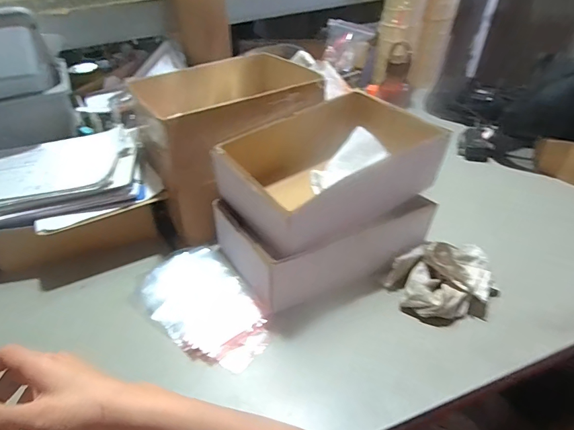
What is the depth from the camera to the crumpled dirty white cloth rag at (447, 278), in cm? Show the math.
Edges: (383, 287), (496, 287)
Actual size parallel to the image plane ~ 17.2 cm
Size in the image = 496 - 383 = 113 px
Focal length ~ 380 px
Depth = focal length * actual size / size in the image = 380 * 17.2 / 113 = 57.8 cm
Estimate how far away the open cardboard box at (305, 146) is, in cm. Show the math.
Edges: (236, 212), (446, 128)
Actual size parallel to the image plane ~ 36.5 cm
Size in the image = sqrt((446 - 236)**2 + (212 - 128)**2) = 226 px
Depth = focal length * actual size / size in the image = 380 * 36.5 / 226 = 61.4 cm
